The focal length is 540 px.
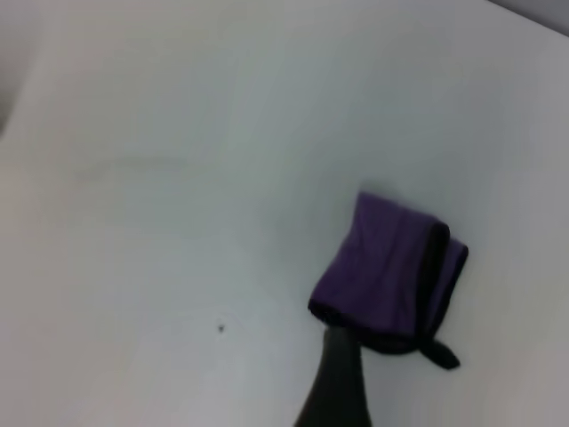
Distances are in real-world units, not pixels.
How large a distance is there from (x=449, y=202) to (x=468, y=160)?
0.04 m

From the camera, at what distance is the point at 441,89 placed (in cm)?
43.7

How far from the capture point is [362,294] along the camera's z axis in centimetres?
43.6

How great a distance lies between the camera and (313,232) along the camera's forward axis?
441 mm

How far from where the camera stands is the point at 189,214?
1.440ft

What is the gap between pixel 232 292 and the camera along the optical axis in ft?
1.45

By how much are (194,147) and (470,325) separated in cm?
26.8

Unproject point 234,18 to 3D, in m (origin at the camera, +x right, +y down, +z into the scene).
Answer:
(-0.036, -0.159, 0.432)

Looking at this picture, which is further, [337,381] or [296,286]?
[296,286]

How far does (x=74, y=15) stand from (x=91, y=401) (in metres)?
0.31

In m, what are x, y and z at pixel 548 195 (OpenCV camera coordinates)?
(0.218, -0.019, 0.442)

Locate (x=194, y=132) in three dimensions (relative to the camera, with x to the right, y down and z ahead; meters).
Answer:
(-0.069, -0.069, 0.436)

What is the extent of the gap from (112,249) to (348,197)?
0.20 m

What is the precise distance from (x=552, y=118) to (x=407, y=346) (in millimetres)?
217

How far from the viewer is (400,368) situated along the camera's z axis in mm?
446

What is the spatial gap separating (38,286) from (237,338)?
0.17 m

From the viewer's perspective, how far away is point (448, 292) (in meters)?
0.44

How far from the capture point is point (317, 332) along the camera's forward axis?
17.51 inches

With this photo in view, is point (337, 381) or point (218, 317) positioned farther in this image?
point (218, 317)

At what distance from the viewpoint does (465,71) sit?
437 millimetres

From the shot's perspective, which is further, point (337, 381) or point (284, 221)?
point (284, 221)
